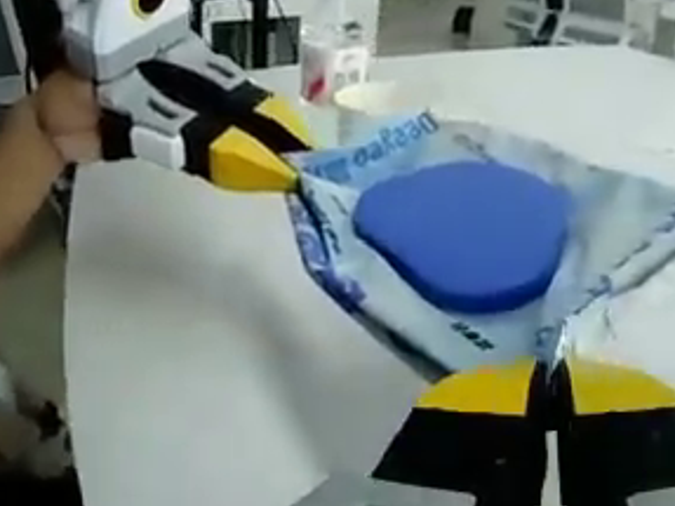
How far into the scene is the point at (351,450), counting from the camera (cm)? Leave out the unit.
21.8
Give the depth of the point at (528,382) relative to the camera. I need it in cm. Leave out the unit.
9.8
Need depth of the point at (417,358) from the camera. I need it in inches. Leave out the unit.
6.5
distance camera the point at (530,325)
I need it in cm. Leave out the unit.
14.6
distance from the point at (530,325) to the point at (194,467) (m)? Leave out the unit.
0.167
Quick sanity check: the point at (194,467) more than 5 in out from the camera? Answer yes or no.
yes
